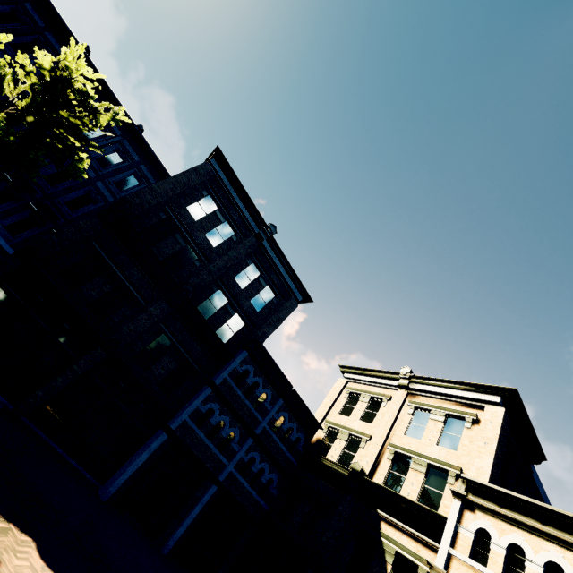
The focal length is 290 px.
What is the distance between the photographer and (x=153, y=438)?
13703mm

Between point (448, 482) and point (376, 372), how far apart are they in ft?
26.7

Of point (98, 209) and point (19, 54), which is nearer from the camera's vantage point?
point (19, 54)

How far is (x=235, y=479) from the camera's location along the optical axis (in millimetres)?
15617

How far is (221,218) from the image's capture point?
17.6m

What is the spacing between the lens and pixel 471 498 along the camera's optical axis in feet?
37.6

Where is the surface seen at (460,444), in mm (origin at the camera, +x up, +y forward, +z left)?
(-7834, 14203, -8633)

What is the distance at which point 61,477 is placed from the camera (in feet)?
34.2

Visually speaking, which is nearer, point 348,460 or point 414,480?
point 414,480

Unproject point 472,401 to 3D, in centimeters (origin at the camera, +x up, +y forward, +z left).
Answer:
(-631, 1571, -1019)

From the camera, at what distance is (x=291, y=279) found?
20.1 meters

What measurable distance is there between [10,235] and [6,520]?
1411 centimetres

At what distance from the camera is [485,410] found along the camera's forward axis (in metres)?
14.7

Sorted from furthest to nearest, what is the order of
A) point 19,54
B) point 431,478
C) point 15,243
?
1. point 15,243
2. point 431,478
3. point 19,54

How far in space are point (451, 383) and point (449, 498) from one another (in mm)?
6036

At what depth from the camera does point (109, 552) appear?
899 centimetres

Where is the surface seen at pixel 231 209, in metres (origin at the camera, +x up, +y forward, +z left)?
(4.85, 18.16, 3.49)

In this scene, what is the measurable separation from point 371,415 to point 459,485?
266 inches

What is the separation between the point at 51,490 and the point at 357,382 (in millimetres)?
17834

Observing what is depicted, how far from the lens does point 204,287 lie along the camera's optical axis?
16562 millimetres

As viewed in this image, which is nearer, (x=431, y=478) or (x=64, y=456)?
(x=64, y=456)

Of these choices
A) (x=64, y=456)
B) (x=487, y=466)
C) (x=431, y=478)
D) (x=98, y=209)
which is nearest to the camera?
(x=64, y=456)

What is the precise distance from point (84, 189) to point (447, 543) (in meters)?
24.6
